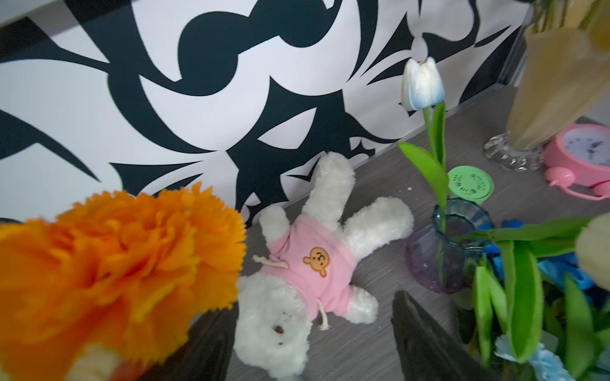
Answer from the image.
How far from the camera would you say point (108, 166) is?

29.0 cm

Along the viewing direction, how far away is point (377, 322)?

32.2 cm

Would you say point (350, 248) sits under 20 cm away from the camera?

no

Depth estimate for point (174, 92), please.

27.5 cm

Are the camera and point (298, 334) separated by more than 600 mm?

no

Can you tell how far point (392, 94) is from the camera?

44.9 cm

